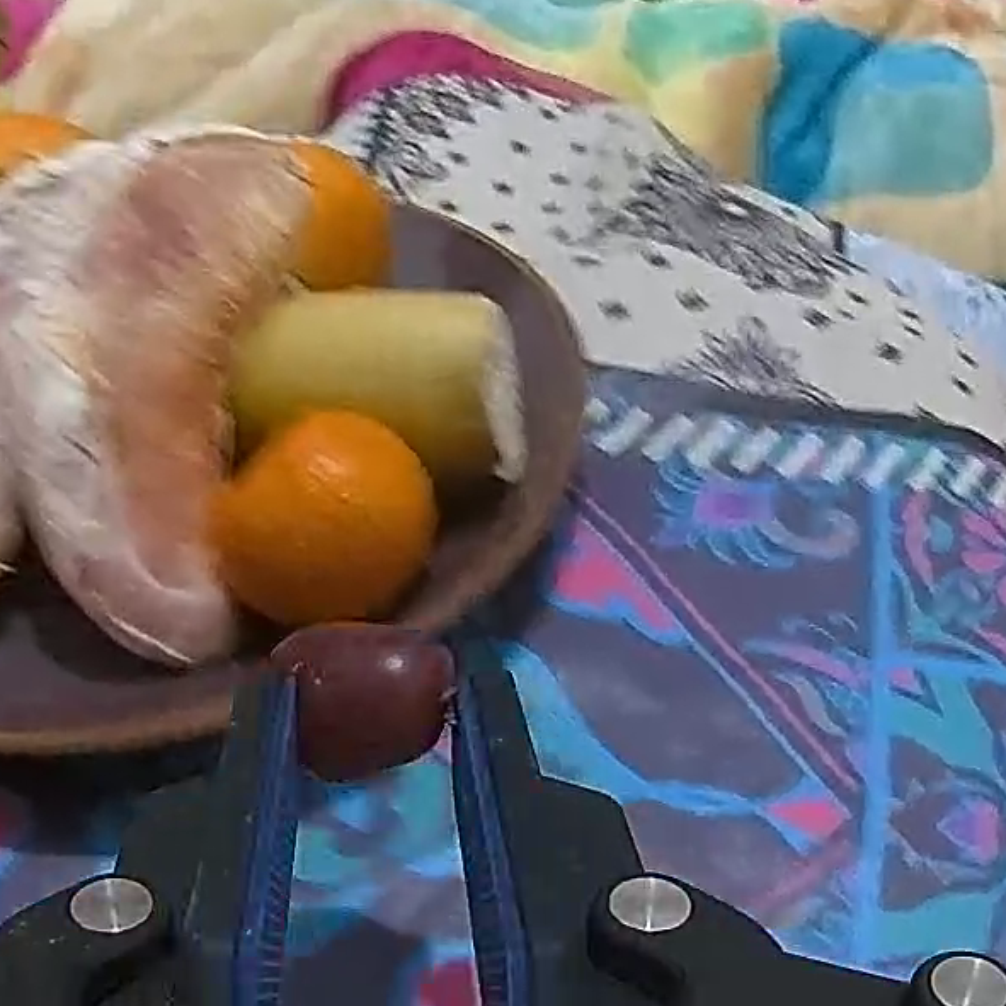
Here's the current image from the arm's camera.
(1) how far between the small dark red fruit at (370, 686) and the brown plate at (29, 678)
In inches, please. Roughly is fine.
Solution: 3 in.
(2) Distance of the small dark red fruit at (370, 686) from the lens? In inches, please. Roughly is fine.
Solution: 5 in.
(3) Please check if the orange at (331, 516)'s width goes beyond 0.59 in. True or false?
Solution: True.
(4) Need depth of the orange at (331, 516) from the camera. In inches, please. Roughly is fine.
Solution: 7 in.
(5) In this picture, how far from the camera is the brown plate? In inches, please. Roughly is fine.
Solution: 7 in.
